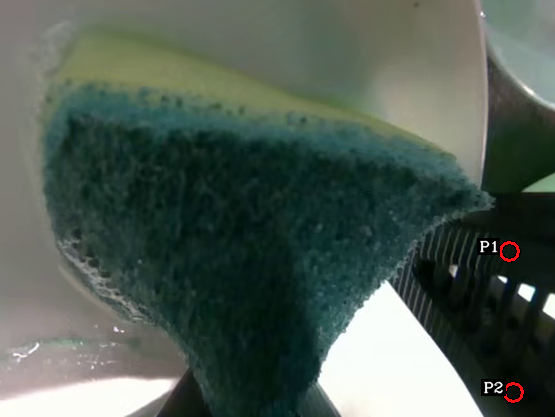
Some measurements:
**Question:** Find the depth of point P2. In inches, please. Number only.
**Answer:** 3.1

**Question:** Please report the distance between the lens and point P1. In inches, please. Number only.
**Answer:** 3.2

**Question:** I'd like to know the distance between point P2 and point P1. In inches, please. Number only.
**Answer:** 1.0

